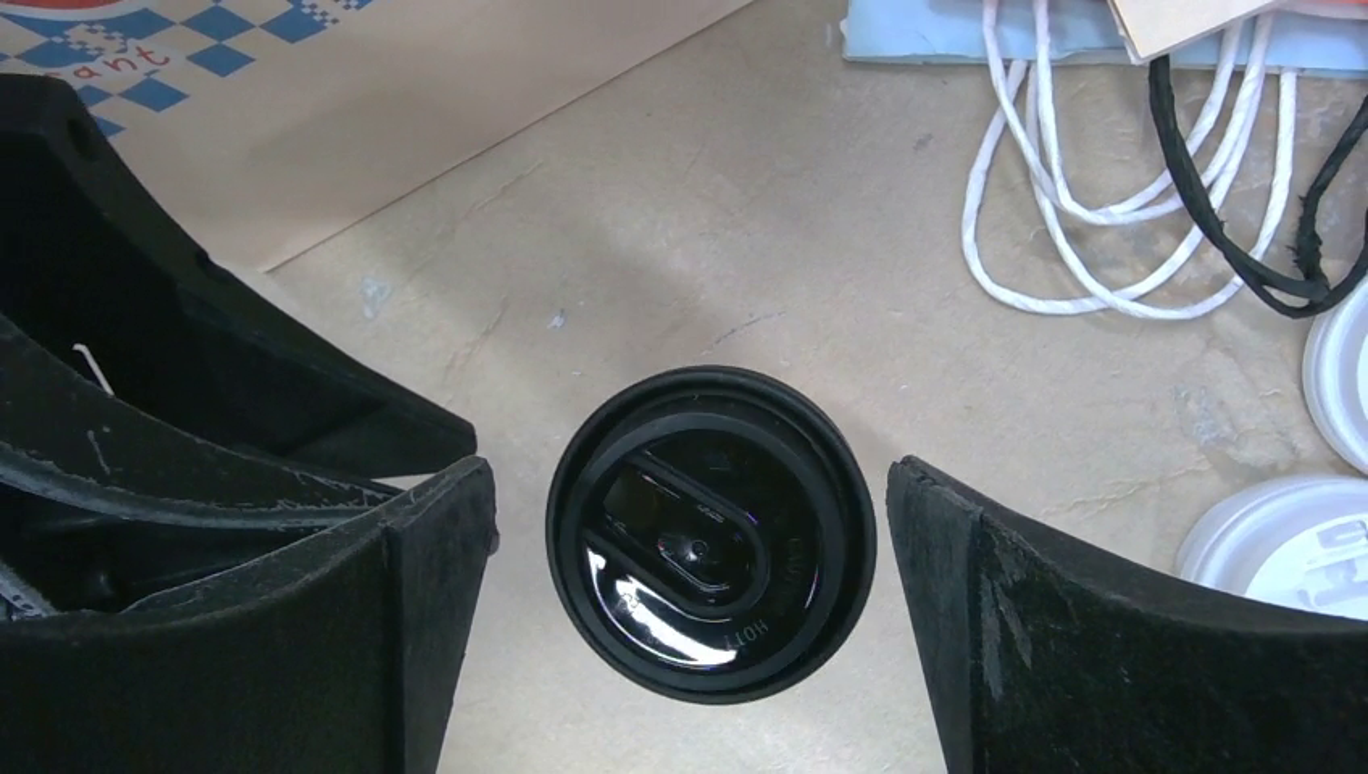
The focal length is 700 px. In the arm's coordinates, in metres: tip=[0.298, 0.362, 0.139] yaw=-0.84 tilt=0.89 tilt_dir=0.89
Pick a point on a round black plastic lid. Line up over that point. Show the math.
Round black plastic lid: pixel (710, 508)
Going straight down, the gripper lands at: (707, 459)
Gap right in the image ≈ 0.001 m
Gap up in the image ≈ -0.011 m
Image right, in the arm's axes = (cos(yaw), sin(yaw)) = (cos(-0.84), sin(-0.84)) = (0.667, -0.745)
Image up, in the arm's axes = (-sin(yaw), cos(yaw)) = (0.745, 0.667)
Move = gap right × image right + gap up × image up = 0.001 × (0.667, -0.745) + (-0.011) × (0.745, 0.667) = (-0.008, -0.008) m
Target = tip + move = (0.298, 0.362) + (-0.008, -0.008) = (0.290, 0.354) m
Length of the move = √((-0.008)² + (-0.008)²) = 0.011 m
Lined up before the move (within 0.02 m)? 0.011 < 0.02, so yes
